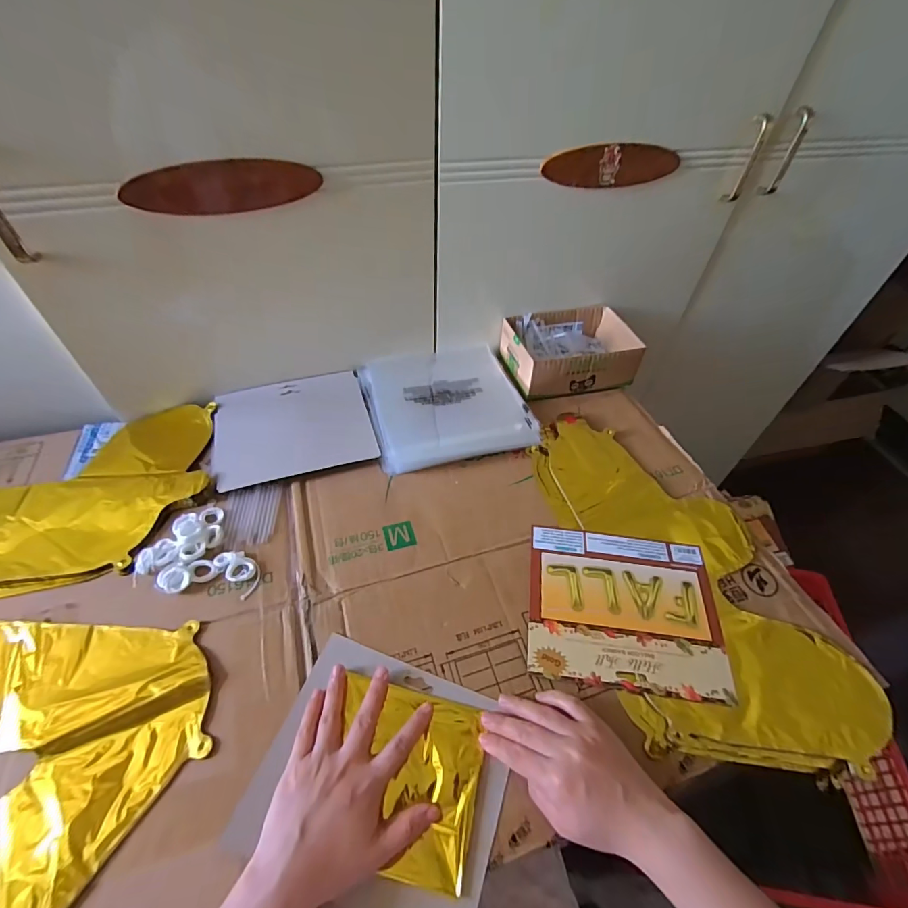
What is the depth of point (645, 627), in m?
0.455
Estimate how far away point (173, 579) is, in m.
0.442
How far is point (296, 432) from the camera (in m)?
0.595
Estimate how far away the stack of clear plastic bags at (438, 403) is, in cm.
64.3
